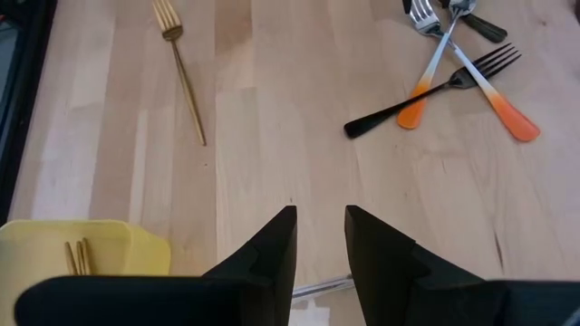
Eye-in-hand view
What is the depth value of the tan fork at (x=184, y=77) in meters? 0.340 m
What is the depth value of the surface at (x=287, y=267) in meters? 0.073 m
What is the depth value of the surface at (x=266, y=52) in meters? 0.335 m
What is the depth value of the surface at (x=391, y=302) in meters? 0.067 m
